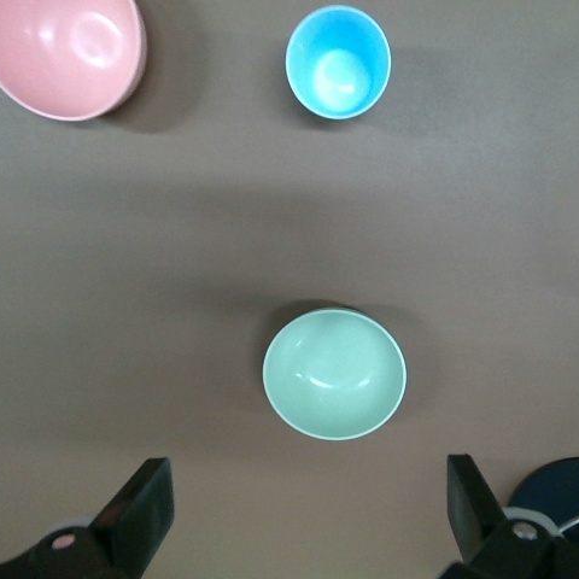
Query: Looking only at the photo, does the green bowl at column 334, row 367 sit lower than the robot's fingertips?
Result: No.
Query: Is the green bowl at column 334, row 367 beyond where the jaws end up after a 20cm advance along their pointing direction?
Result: Yes.
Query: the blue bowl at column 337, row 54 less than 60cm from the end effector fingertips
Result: Yes.
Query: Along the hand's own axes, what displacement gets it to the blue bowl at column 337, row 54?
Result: Right by 0.9cm, up by 23.6cm, forward by 26.8cm.
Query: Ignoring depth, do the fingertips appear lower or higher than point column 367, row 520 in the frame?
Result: Higher.
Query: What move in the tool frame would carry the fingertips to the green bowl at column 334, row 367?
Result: Right by 0.6cm, down by 5.6cm, forward by 31.7cm.
